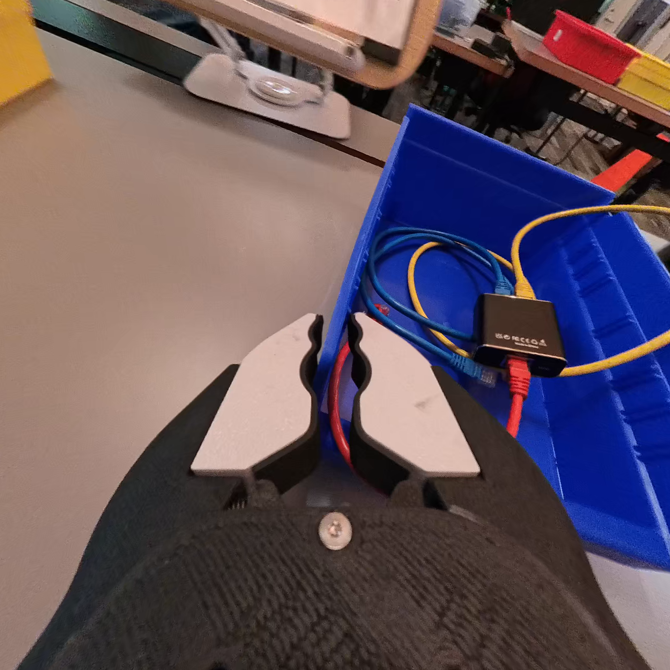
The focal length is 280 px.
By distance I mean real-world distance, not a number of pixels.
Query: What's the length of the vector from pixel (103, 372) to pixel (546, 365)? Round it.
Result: About 11 inches.
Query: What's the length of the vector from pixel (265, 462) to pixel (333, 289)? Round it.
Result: About 8 inches.
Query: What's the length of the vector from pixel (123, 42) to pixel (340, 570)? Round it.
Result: About 25 inches.
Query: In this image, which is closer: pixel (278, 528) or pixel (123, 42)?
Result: Pixel (278, 528).
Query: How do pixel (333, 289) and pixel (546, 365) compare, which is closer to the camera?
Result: Should be pixel (546, 365).
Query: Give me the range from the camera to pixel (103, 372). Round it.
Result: About 7 inches.
